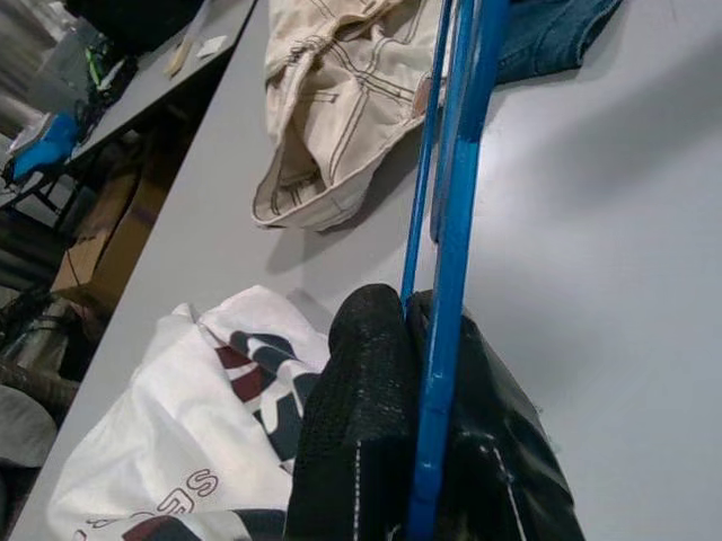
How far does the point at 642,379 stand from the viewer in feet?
0.754

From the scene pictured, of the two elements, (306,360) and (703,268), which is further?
(306,360)

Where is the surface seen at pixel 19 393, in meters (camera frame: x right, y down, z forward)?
(-0.842, 0.295, 1.129)

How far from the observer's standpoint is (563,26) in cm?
34.6

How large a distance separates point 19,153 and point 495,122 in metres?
1.532

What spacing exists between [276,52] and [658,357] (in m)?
0.425

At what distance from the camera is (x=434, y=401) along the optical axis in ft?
0.187

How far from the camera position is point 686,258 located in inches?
9.58

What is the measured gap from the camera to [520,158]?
339 mm

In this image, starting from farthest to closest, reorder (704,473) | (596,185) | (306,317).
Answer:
1. (306,317)
2. (596,185)
3. (704,473)

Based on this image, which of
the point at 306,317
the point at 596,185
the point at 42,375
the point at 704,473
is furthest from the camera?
the point at 42,375

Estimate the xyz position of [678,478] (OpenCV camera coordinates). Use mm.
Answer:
(141, 91, 205)

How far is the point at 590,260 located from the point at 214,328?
0.262 metres

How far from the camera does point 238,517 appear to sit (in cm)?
23.9

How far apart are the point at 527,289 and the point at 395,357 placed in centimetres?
24.3

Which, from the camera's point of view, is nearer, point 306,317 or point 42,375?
point 306,317

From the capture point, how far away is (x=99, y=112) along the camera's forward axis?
4.454ft

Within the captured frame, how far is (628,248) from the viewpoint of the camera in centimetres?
26.3

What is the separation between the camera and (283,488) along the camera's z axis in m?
0.268

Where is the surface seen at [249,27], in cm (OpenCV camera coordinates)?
(-22.4, -48.5, 90.2)

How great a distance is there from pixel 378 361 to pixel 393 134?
35.8cm

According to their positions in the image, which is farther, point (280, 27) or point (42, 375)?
point (42, 375)

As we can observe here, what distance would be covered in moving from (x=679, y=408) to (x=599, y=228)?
0.364 feet
